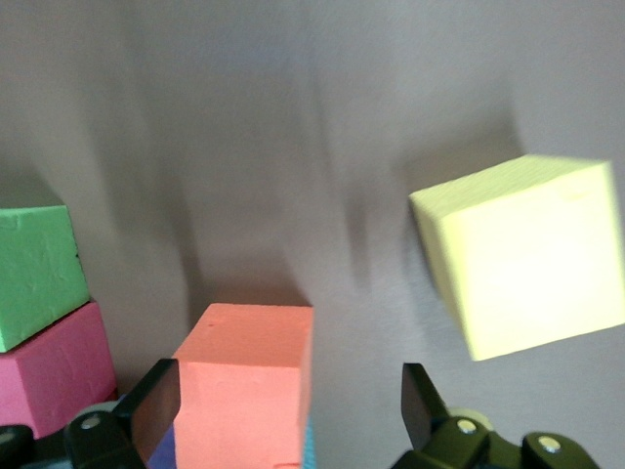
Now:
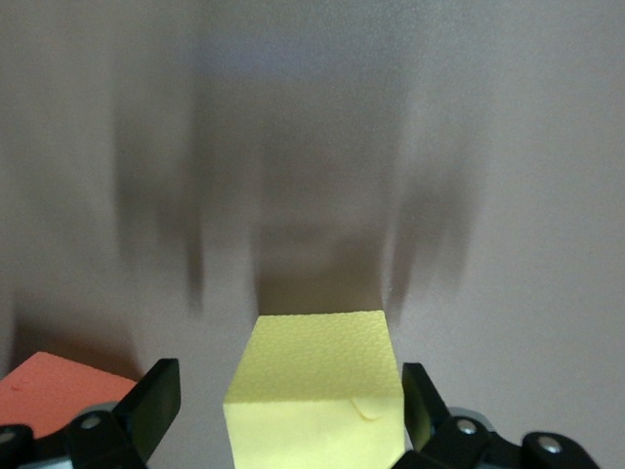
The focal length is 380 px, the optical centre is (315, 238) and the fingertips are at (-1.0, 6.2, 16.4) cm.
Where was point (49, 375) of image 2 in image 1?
[230, 314]
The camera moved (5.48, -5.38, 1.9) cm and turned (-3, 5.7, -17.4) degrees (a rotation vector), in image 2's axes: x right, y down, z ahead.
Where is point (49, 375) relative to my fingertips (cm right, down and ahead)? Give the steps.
In image 1: (230, 314)
Lens distortion: small
Without the rotation = (230, 314) rotated by (3, -5.7, 17.4) degrees = (174, 261)
Shift in x = 174 - 49 = 125 px
Pixels from centre = 174 - 315 = -141 px
Depth = (focal length * move right - pixels from centre * move ahead) / shift = (380 * 5.48 - (-141) * 1.9) / 125 = (2082.4 - (-267.9)) / 125 = 2350.3 / 125 = 18.8 cm
Right of the camera ~ -13.3 cm
Down from the camera ~ 6.9 cm
From the fingertips = (right, down, depth) - fingertips = (-13.3, 6.9, 18.8) - (-1.0, 6.2, 16.4) = (-12.3, 0.7, 2.4) cm
Would closing now pinch that exact spot? no
